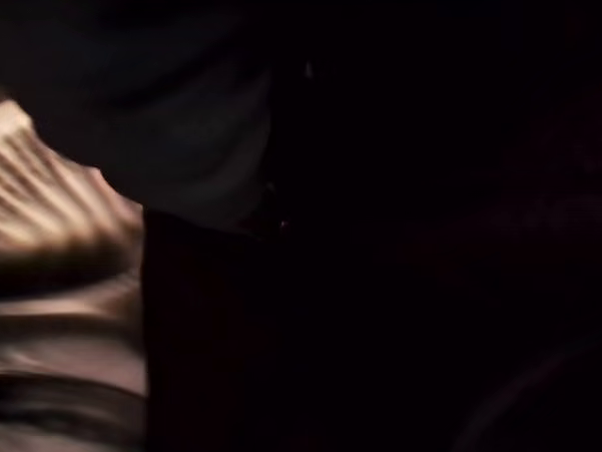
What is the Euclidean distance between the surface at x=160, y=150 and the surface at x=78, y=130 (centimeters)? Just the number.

1.5

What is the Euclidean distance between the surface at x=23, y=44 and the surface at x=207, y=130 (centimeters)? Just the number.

3.6

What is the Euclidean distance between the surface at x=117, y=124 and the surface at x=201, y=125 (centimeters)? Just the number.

1.6

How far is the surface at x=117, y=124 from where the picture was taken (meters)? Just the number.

0.062

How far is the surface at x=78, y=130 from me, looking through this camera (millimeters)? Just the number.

63

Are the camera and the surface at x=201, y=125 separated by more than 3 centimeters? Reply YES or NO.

YES

